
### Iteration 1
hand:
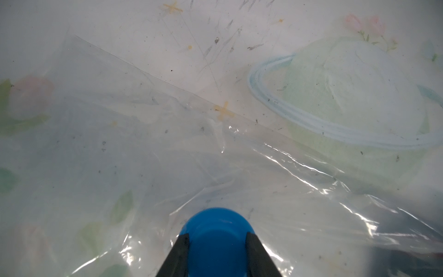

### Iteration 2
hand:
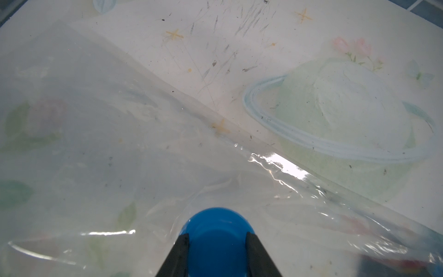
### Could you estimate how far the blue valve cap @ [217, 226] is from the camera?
83 mm

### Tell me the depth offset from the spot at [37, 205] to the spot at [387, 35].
101 mm

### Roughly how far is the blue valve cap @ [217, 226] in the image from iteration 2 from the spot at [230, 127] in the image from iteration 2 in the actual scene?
121 mm

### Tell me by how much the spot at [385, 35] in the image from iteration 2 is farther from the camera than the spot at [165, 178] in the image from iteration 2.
83 mm

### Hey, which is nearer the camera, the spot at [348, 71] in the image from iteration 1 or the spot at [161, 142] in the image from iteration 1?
the spot at [161, 142] in the image from iteration 1

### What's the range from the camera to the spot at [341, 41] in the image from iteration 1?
208 mm

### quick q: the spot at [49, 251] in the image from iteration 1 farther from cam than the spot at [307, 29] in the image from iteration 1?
no

